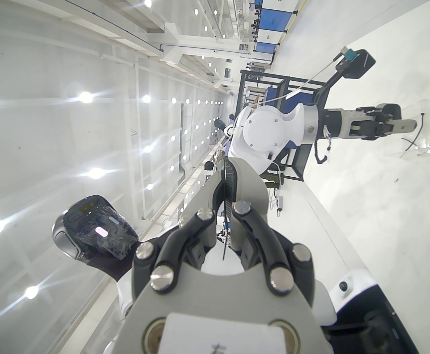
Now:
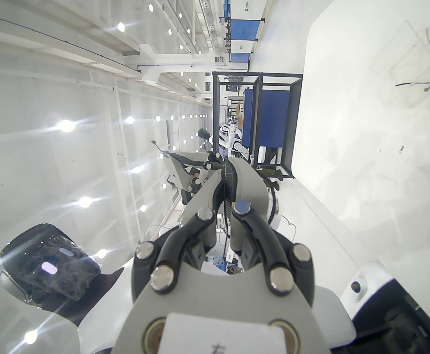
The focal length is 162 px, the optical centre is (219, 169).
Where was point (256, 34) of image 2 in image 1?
[285, 26]
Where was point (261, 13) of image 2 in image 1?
[294, 6]
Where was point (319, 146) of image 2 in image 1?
[333, 161]
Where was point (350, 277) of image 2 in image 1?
[340, 277]
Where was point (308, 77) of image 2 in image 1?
[334, 95]
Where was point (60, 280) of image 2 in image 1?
[110, 242]
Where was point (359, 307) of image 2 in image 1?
[343, 304]
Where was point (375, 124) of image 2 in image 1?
[382, 155]
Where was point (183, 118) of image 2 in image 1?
[199, 103]
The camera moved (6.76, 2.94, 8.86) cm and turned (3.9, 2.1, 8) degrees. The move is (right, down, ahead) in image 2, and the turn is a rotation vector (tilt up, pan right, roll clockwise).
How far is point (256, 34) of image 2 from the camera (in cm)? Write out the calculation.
Match in image 1: (285, 26)
Lens distortion: too large to triangulate
Depth by eye ≈ 477.9 cm
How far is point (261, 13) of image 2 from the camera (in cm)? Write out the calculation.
Match in image 1: (294, 6)
Lens distortion: too large to triangulate
Depth by eye ≈ 408.1 cm
